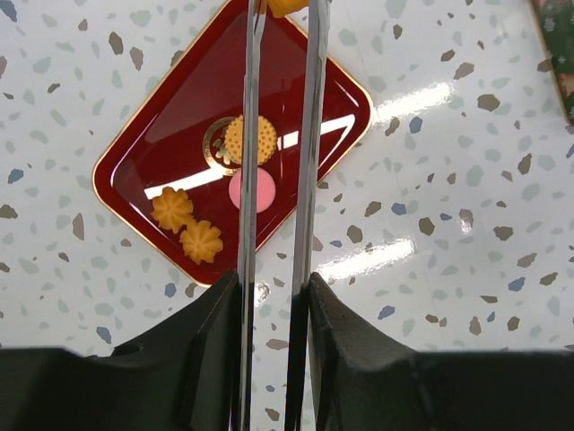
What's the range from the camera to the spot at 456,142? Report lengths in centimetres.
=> 33 centimetres
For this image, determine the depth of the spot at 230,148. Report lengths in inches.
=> 13 inches
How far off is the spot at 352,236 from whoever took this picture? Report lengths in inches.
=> 14 inches
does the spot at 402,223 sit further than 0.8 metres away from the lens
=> No
